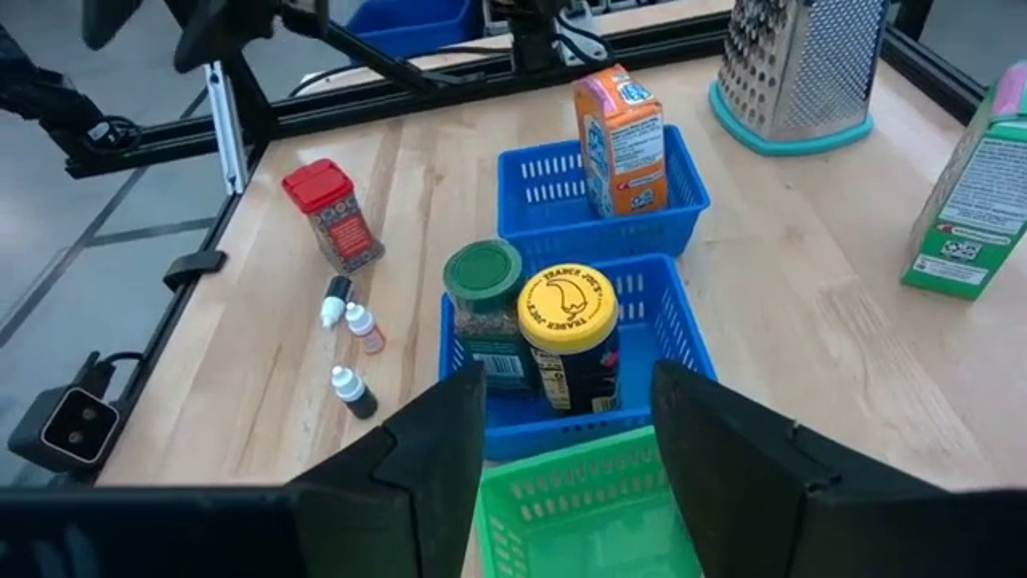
<question>After flipping this image so top swaps with bottom, is the red lid at <315, 185> on the right or left?
[a] right [b] left</question>
<answer>[b] left</answer>
<question>To make the red lid at <315, 185>'s bounding box enclose the green lid at <483, 280> as well, do you extend it on the right or left side?
[a] right [b] left</question>
<answer>[a] right</answer>
